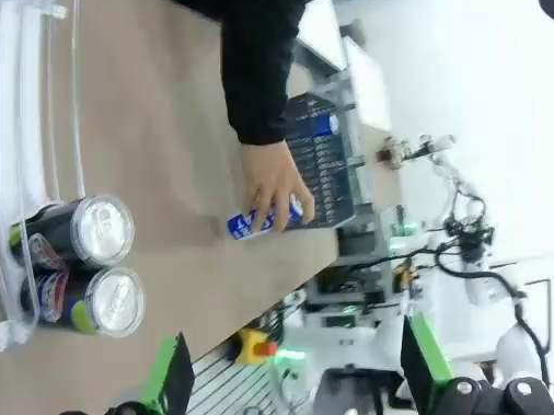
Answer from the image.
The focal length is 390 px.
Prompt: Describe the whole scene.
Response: A person in a dark long sleeve is holding a blue can over a brown tabletop, while two dark cans lie on their sides in a clear container nearby. Green and black gripper fingers show at the bottom of the view. Beyond the table there is a dark perforated container, along with cables and equipment in a bright white room.

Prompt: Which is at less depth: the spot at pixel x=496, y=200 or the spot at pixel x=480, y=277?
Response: the spot at pixel x=480, y=277

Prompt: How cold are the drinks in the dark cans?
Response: Can't tell from the photo.

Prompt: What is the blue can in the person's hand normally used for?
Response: Holding a drink.

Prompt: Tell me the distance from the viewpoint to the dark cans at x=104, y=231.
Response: ~0.3 m

